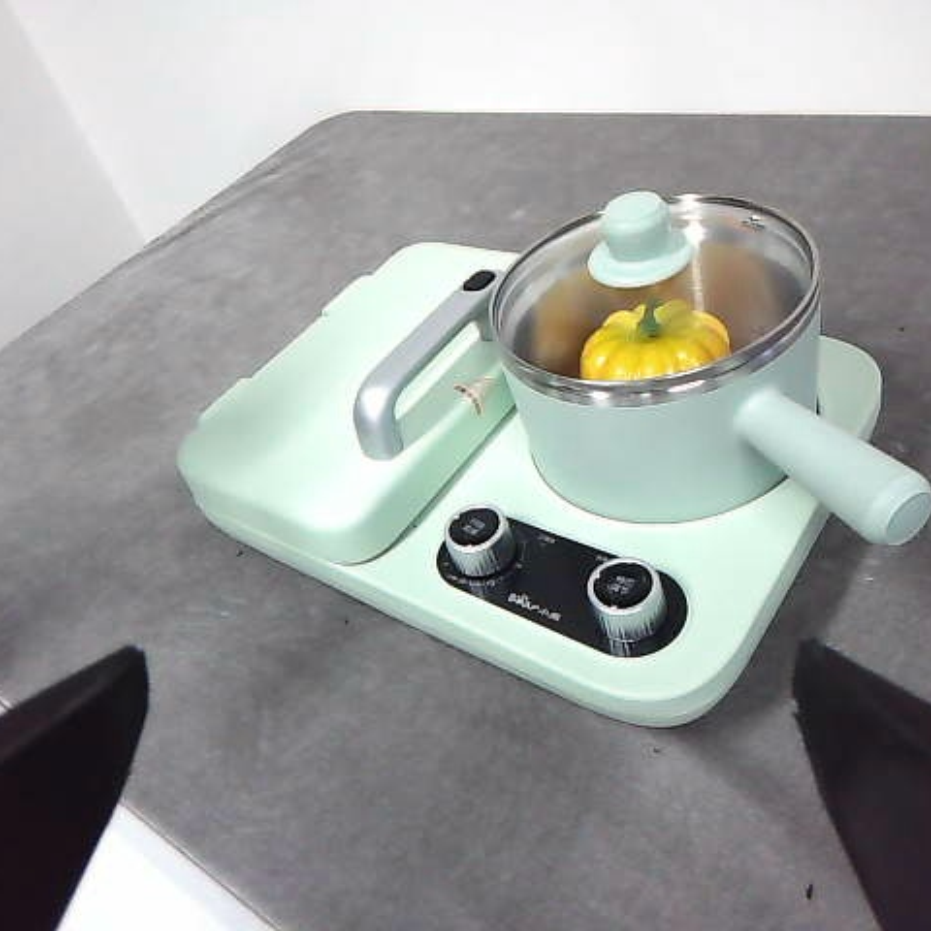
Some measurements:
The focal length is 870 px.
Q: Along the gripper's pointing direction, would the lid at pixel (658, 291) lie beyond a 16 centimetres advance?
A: yes
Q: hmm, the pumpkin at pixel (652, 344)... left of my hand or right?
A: Hmm, right.
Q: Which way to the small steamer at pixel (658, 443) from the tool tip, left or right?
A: My answer: right.
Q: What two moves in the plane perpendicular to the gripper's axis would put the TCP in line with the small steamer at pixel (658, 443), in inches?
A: Go 3.3 inches right and 2.4 inches down.
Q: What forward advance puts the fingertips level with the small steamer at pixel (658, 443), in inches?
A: 10.4 inches more.
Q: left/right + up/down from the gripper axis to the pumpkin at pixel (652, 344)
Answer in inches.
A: It's 3.7 inches right and 1.3 inches down.
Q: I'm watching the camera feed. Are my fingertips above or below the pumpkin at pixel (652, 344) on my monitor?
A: In the photo, the fingertips are below the pumpkin at pixel (652, 344).
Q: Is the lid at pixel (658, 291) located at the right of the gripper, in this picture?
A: yes
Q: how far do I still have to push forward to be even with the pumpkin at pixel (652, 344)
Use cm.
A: Roughly 33.7 centimetres.
